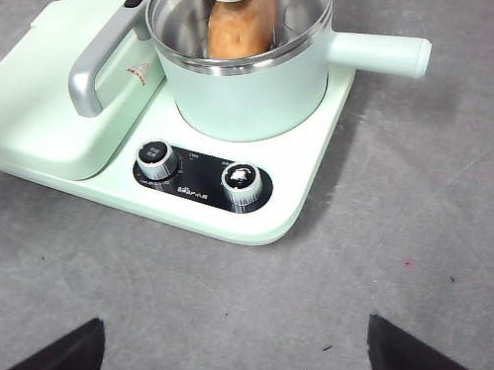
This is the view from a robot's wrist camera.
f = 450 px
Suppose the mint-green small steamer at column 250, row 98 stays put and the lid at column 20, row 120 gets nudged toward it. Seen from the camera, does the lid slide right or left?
right
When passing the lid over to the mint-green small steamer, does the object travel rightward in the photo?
yes
